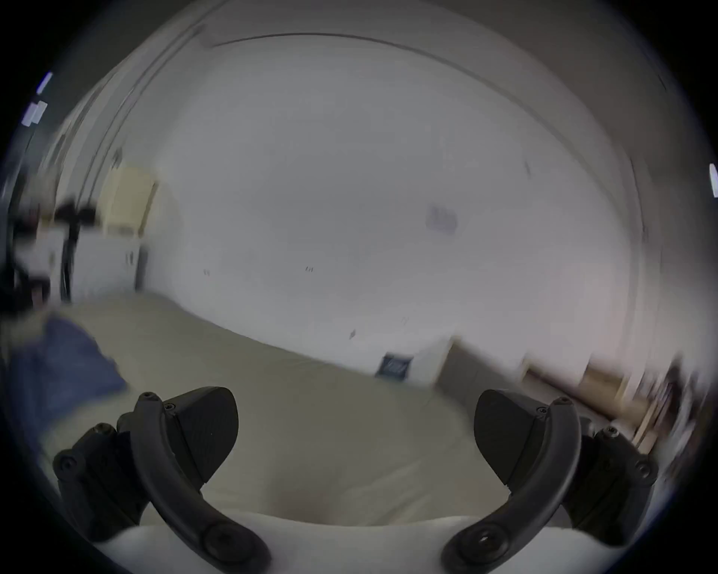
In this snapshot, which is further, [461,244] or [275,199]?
[461,244]

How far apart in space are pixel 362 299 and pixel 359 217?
467 mm

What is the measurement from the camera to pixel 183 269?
1.067 metres

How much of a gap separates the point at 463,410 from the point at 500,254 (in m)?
1.054

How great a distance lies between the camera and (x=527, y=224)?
4.177 feet

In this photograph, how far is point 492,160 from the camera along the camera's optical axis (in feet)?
4.015

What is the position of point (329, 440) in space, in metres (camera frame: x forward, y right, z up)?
(0.537, -0.090, -0.465)

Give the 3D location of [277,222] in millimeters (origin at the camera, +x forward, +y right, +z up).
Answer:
(1121, -465, 369)

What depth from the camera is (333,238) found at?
3.787 feet

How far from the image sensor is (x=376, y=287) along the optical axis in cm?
119.0

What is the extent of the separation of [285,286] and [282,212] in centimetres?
42.6

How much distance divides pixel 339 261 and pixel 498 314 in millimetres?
1135

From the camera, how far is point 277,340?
1138 millimetres

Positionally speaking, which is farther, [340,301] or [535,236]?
[535,236]

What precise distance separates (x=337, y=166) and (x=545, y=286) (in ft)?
5.988

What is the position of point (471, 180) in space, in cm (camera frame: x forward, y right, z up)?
(121.8, 77.8, 74.3)

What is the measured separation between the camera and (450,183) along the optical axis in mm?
1206

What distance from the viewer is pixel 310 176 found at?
1126 mm

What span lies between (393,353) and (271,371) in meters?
0.704

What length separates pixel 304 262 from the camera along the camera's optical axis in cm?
114.4
